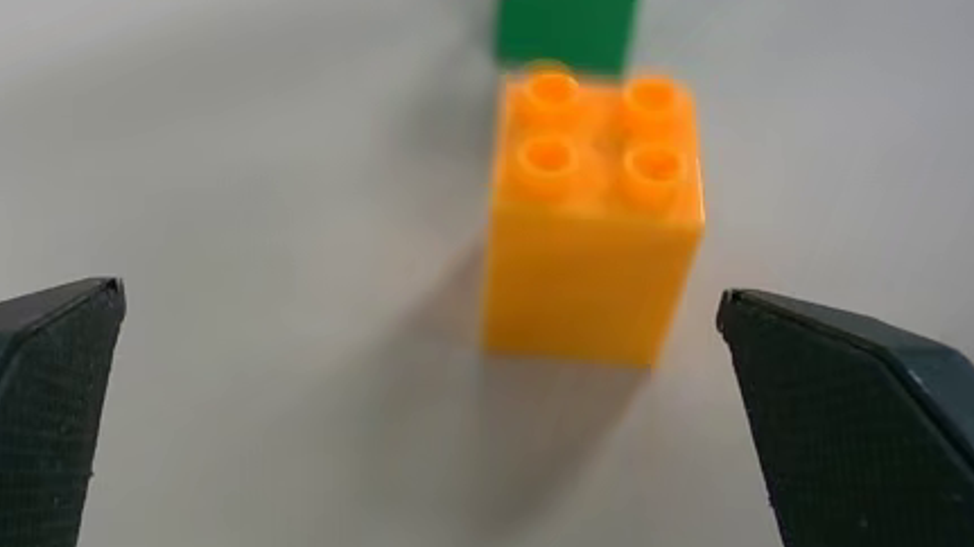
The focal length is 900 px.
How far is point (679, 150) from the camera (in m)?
0.14
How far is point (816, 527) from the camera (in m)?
0.08
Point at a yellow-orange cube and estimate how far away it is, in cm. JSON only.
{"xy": [595, 231], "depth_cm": 13.7}
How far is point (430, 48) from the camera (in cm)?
22.2
